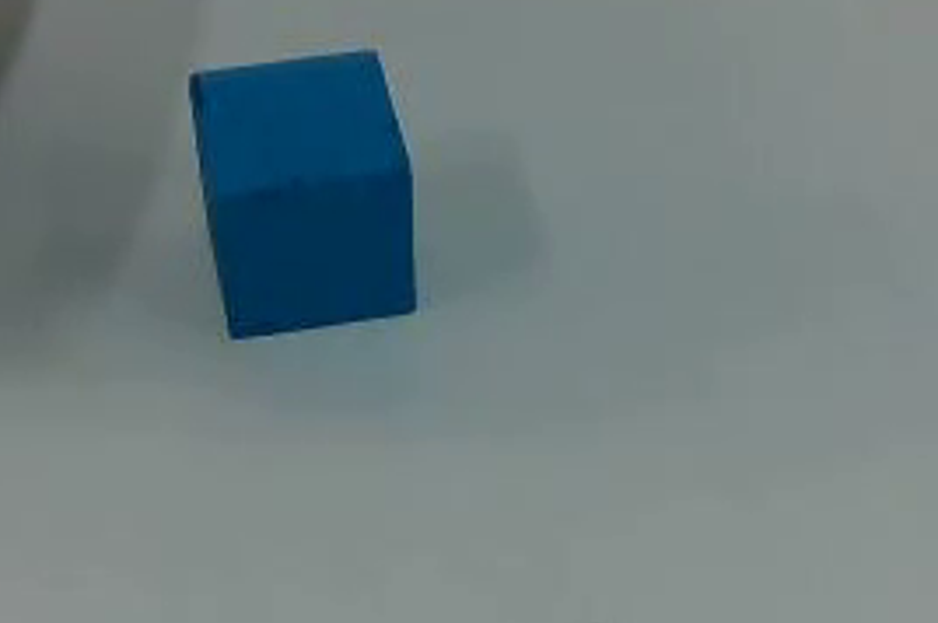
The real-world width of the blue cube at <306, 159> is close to 2 inches.
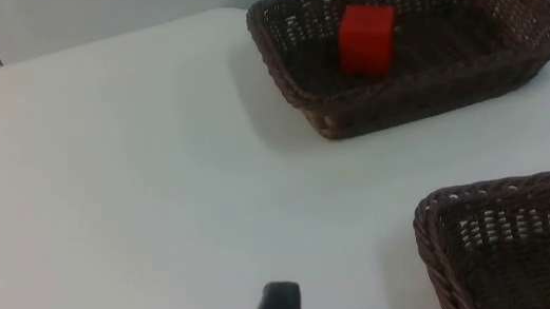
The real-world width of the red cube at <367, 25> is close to 2 inches.
